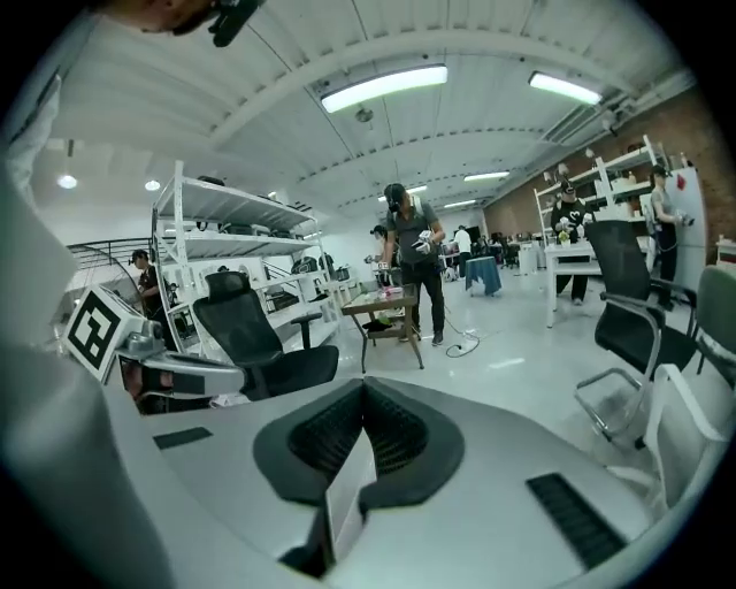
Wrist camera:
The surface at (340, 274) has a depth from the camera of 3648 mm.
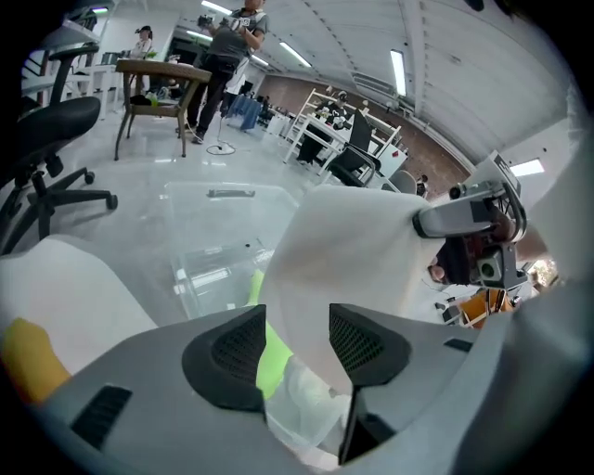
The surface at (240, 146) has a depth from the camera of 1708 mm.
